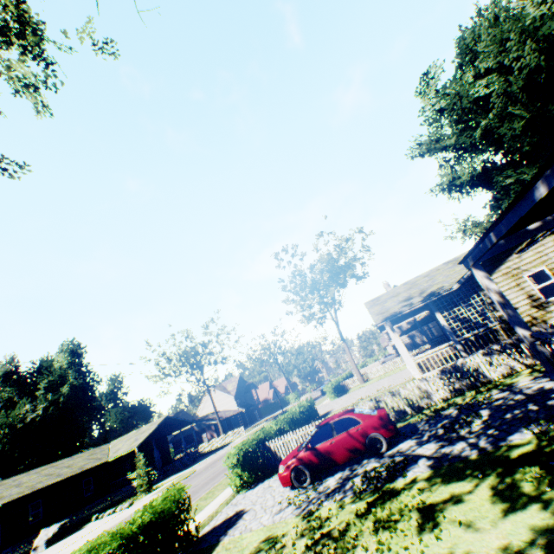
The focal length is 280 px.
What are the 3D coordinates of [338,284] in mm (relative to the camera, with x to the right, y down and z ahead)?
(10027, 1192, 44875)

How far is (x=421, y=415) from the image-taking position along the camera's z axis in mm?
12250

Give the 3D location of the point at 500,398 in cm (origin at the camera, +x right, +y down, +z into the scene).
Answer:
(809, 440, 1002)

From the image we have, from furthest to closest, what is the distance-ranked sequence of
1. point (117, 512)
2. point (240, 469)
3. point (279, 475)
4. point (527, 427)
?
point (117, 512) → point (240, 469) → point (279, 475) → point (527, 427)

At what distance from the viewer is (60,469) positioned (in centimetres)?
3031

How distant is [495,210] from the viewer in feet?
144

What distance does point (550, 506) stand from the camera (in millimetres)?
4473

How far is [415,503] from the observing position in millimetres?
6156

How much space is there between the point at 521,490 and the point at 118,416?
86.4 meters

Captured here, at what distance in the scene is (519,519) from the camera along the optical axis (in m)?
4.49

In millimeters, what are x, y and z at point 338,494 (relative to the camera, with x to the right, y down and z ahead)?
(1849, 6502, 8273)

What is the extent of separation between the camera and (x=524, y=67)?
103 ft

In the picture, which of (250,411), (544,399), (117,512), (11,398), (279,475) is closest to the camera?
(544,399)

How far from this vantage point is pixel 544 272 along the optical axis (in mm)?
25719

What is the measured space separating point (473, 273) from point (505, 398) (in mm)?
5459

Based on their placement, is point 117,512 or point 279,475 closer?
point 279,475

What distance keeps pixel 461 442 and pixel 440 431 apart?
1.65 metres

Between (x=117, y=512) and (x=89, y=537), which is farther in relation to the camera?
(x=117, y=512)

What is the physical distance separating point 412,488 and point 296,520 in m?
3.44

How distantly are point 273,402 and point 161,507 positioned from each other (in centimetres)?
6792

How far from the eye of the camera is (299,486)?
10055mm

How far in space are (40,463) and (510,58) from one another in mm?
81411

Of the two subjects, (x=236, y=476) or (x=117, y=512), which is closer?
(x=236, y=476)
